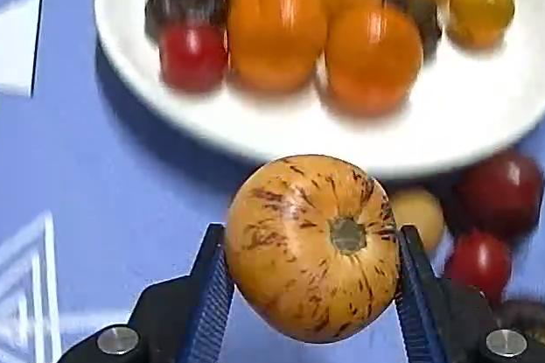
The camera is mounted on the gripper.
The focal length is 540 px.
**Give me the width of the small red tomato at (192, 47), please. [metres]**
0.031 m

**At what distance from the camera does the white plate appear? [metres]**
0.271 m

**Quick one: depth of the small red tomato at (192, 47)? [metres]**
0.238 m

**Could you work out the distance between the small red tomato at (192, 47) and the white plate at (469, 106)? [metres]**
0.142 m

